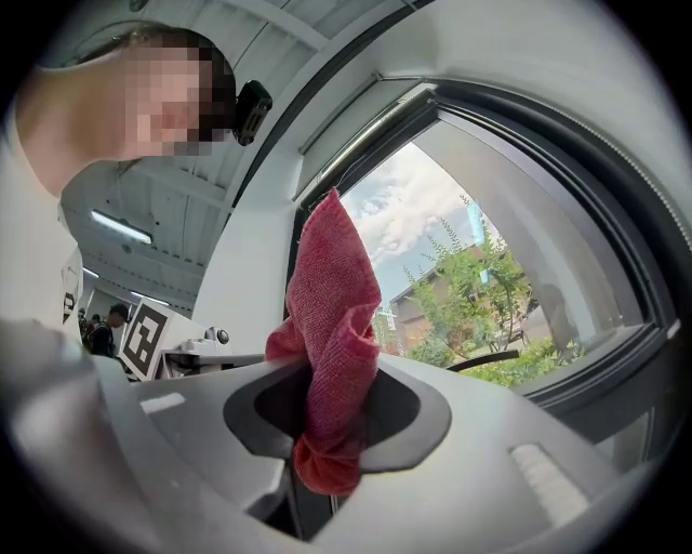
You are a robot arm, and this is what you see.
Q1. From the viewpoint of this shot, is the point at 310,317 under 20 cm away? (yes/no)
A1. Yes.

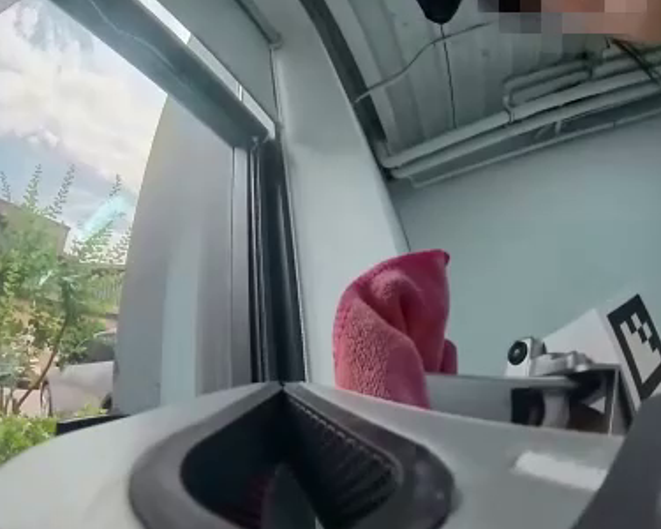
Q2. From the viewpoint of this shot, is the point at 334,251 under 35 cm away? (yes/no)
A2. No.

